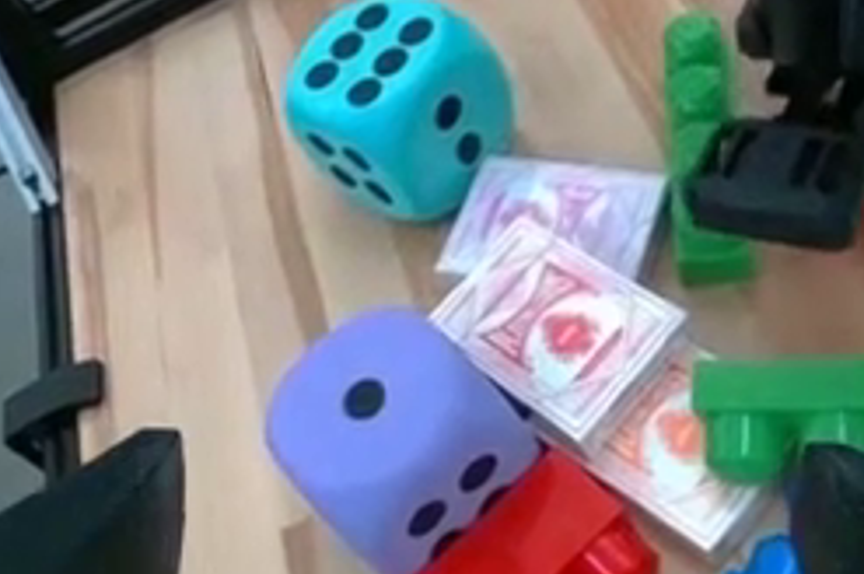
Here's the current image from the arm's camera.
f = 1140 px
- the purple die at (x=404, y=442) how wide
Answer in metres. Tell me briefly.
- Width-wise, the purple die at (x=404, y=442) comes in at 0.090 metres.
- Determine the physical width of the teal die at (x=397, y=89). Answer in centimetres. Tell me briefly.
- Side to side, the width of the teal die at (x=397, y=89) is about 9.7 centimetres.
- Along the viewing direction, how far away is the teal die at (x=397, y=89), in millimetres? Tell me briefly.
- The teal die at (x=397, y=89) is at a depth of 504 millimetres.
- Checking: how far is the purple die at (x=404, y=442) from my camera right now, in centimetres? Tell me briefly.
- Measured from the camera, the purple die at (x=404, y=442) is 40.6 centimetres away.
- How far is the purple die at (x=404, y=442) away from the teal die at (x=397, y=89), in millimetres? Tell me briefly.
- The distance from the purple die at (x=404, y=442) to the teal die at (x=397, y=89) is 173 millimetres.
